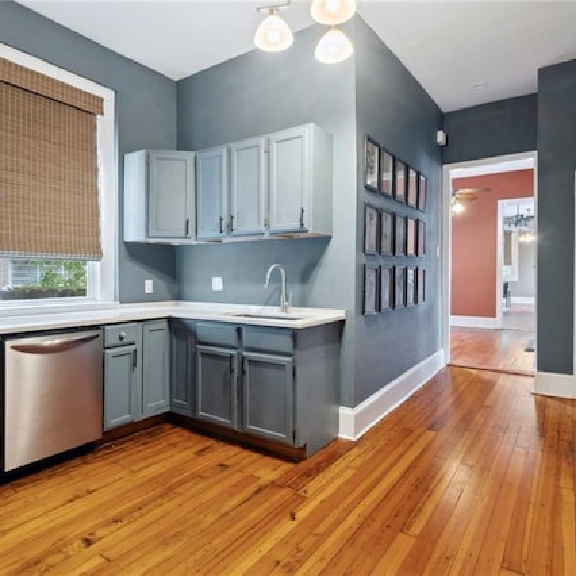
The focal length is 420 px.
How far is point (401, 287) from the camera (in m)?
3.709
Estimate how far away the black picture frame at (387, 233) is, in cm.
344.9
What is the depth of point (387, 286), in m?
3.392
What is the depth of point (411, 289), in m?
3.930
